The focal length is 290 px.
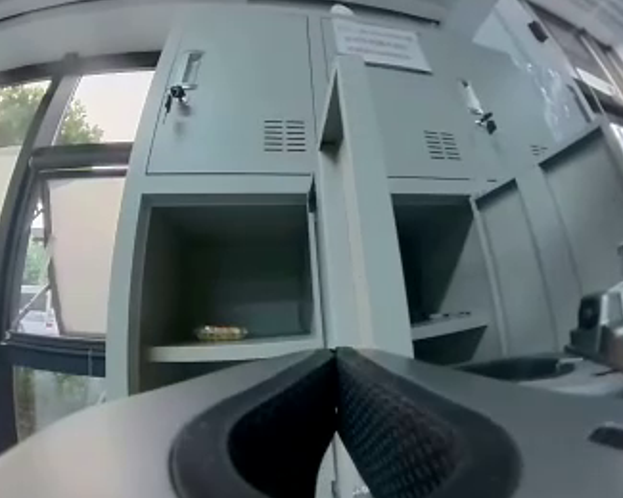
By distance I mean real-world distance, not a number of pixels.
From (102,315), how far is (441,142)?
136.2 cm

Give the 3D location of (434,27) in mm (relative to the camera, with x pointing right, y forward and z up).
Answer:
(699, 1297, 1275)

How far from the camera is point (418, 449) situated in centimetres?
6.7

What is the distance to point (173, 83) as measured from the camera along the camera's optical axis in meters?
0.433

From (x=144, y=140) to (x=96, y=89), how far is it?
1443 mm

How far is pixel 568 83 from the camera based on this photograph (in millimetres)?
1424

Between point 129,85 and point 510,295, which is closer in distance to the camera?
point 510,295

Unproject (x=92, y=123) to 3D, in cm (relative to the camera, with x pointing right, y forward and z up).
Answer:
(-111.9, 120.1, 60.1)

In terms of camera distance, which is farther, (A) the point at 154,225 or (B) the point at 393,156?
(B) the point at 393,156

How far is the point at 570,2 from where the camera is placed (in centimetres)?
231.9

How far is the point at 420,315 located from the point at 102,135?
5.117 ft

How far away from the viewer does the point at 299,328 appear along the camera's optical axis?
2.507 feet

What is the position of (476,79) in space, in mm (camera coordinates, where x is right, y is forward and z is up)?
(393, 555, 402)

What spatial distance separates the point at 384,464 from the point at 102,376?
1173 mm

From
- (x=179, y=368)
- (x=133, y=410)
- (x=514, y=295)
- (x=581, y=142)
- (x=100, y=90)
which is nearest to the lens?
(x=133, y=410)

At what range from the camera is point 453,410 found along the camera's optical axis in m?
0.065

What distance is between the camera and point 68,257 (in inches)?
42.83

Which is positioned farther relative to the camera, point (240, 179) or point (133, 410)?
point (240, 179)

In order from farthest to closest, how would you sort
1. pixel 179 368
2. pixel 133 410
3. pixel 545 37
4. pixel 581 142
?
pixel 545 37
pixel 179 368
pixel 581 142
pixel 133 410

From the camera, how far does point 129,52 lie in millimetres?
1270

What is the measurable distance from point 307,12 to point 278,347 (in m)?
0.680

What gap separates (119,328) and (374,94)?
55.5cm

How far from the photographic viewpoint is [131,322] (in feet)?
1.127
